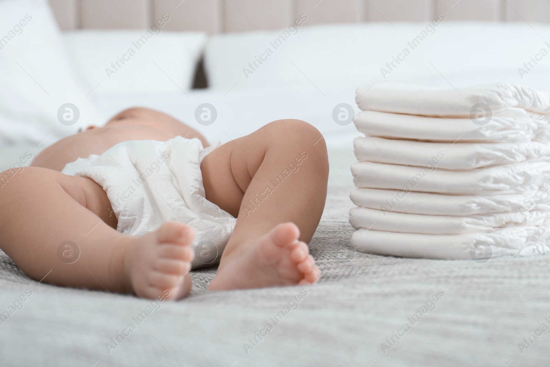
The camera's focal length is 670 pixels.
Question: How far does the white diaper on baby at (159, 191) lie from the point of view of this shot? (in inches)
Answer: 24.9 inches

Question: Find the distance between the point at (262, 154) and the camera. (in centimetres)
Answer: 61.3 centimetres

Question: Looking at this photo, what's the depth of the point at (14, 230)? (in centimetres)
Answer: 54.6 centimetres

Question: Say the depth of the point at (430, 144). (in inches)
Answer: 22.1 inches

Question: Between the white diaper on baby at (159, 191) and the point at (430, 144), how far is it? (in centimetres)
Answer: 25.2 centimetres

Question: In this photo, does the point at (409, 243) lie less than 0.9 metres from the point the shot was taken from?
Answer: Yes

